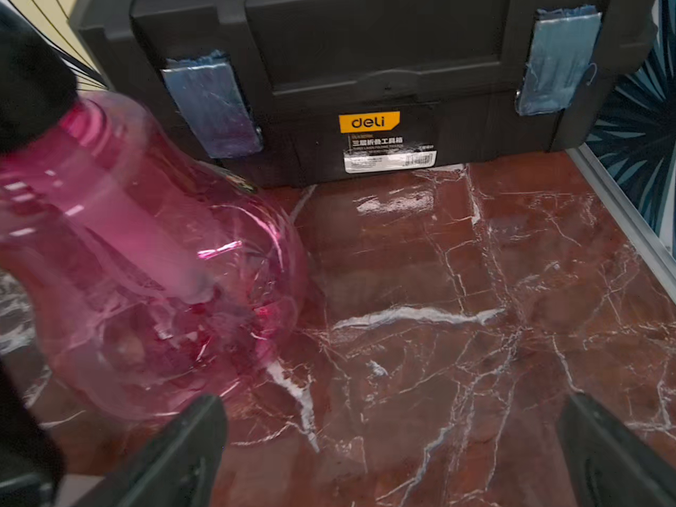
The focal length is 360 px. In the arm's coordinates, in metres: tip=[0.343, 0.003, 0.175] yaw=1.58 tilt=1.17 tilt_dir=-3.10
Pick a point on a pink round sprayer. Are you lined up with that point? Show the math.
Pink round sprayer: at (140, 270)
Spot straight below the gripper: (411, 479)
Gap right in the image ~ -0.121 m
Gap up in the image ~ 0.063 m
Image right, in the arm's axes = (cos(yaw), sin(yaw)) = (cos(1.58), sin(1.58)) = (-0.009, 1.000)
Image up, in the arm's axes = (-sin(yaw), cos(yaw)) = (-1.000, -0.009)
Move = gap right * image right + gap up * image up = -0.121 * (-0.009, 1.000) + 0.063 * (-1.000, -0.009) = (-0.062, -0.122) m
New position = tip + move = (0.343, 0.003) + (-0.062, -0.122) = (0.281, -0.119) m
Length of the move = sqrt((-0.062)**2 + (-0.122)**2) = 0.137 m
Lined up (within 0.02 m)? 0.137 >= 0.02, so no
